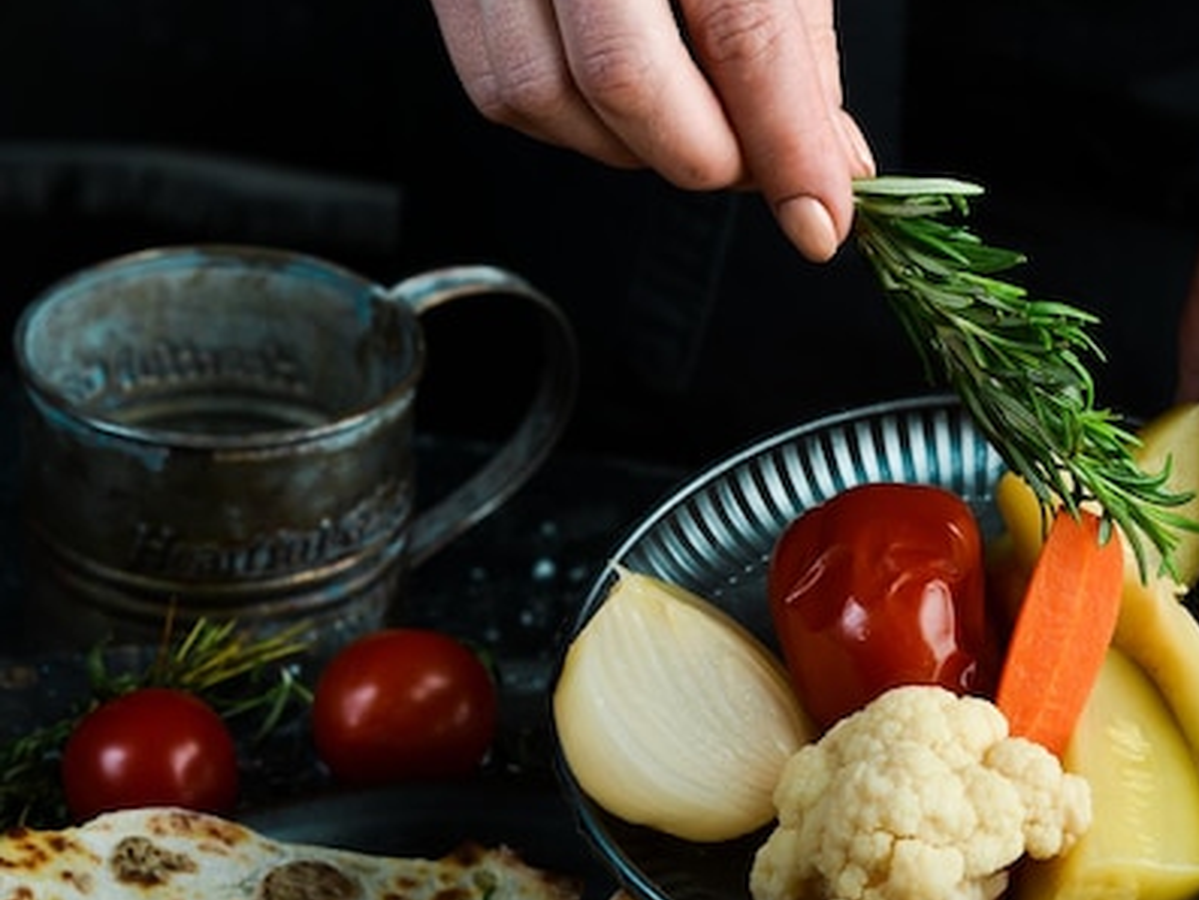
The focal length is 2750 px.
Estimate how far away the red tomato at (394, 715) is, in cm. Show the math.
Edges: (311, 707), (498, 705)
Physical size ~ 3.7 cm
Size in pixels = sqrt((498 - 311)**2 + (707 - 705)**2) = 187 px
Distance = focal length * physical size / size in pixels = 2750 * 3.7 / 187 = 54.4 cm
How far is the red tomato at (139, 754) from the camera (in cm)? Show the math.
Edges: (62, 755), (237, 756)
Physical size ~ 3.4 cm
Size in pixels = sqrt((237 - 62)**2 + (756 - 755)**2) = 175 px
Distance = focal length * physical size / size in pixels = 2750 * 3.4 / 175 = 53.4 cm
